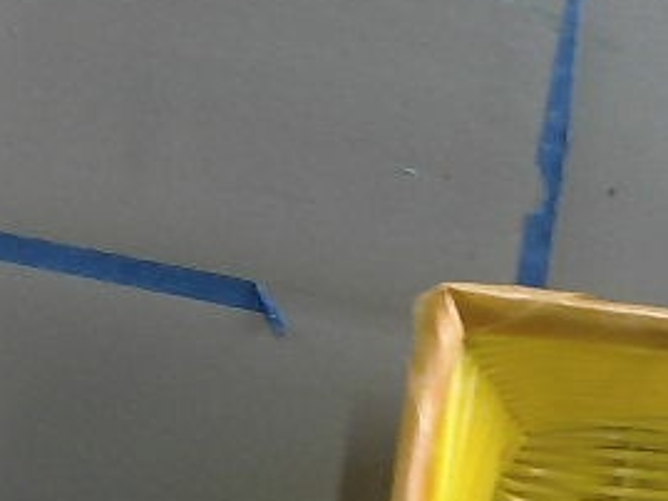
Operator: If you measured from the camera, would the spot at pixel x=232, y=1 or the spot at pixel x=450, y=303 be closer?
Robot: spot at pixel x=450, y=303
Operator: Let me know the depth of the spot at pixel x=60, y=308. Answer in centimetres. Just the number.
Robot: 39.5
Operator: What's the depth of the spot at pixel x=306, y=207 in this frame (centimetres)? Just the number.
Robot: 39.5
